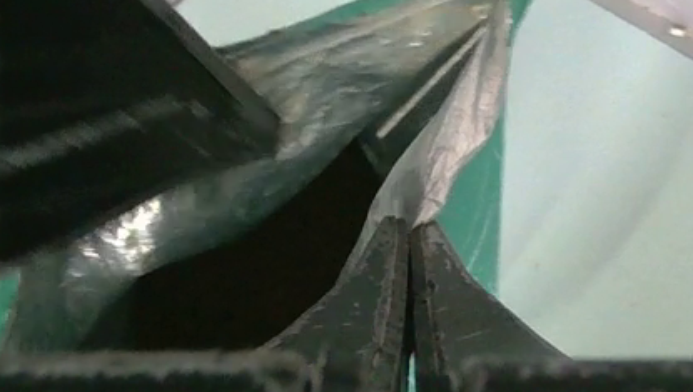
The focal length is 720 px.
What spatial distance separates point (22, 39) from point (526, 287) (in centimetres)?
41.5

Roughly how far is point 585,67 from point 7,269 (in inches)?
19.42

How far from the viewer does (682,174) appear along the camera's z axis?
497 millimetres

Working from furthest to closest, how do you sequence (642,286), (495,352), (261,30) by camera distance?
(261,30)
(642,286)
(495,352)

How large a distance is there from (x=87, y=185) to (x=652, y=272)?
423mm

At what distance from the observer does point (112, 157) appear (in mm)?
145

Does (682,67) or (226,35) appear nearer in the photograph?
(682,67)

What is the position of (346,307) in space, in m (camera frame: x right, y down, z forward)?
(0.000, 0.015, 0.097)

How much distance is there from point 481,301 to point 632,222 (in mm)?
431

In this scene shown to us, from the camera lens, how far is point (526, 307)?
18.92 inches

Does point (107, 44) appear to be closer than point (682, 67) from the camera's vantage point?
Yes

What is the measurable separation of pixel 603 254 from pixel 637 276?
0.085 ft

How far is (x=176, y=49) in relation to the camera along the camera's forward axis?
14.3 centimetres

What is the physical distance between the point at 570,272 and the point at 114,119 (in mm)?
401

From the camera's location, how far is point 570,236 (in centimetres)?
49.4

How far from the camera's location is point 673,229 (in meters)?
0.483

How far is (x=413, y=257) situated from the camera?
11.9cm

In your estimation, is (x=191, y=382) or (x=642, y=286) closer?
(x=191, y=382)

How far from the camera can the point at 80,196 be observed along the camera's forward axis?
5.54 inches

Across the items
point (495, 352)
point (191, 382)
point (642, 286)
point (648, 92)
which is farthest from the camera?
point (648, 92)

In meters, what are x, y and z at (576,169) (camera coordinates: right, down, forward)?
(0.169, -0.020, 0.512)

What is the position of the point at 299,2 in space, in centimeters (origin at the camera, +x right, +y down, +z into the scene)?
(-3.9, -16.7, 61.7)

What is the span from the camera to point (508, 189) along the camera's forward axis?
51.6cm
